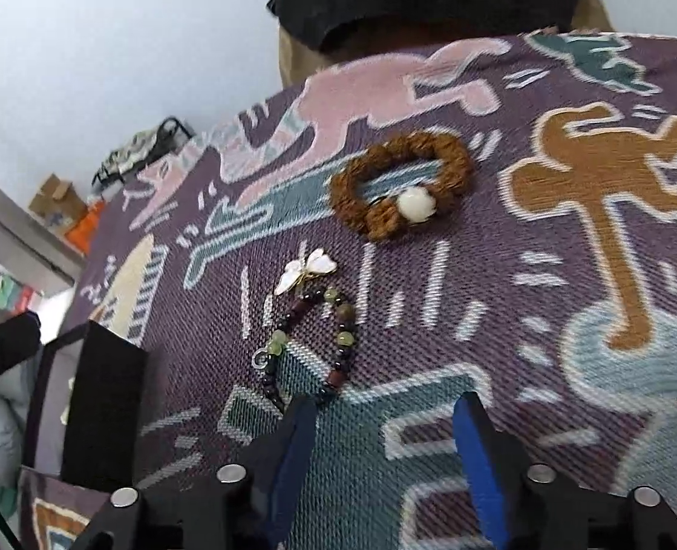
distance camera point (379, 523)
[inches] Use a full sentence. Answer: In this image, the depth of point (379, 523) is roughly 5.3 in.
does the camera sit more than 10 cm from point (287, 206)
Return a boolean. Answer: true
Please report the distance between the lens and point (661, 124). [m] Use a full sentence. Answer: Point (661, 124) has a depth from the camera of 0.176 m.
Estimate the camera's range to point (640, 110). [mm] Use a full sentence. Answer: Point (640, 110) has a depth from the camera of 191 mm.
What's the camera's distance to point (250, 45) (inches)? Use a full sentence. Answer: In this image, the depth of point (250, 45) is roughly 54.8 in.
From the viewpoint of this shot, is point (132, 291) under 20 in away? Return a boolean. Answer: true
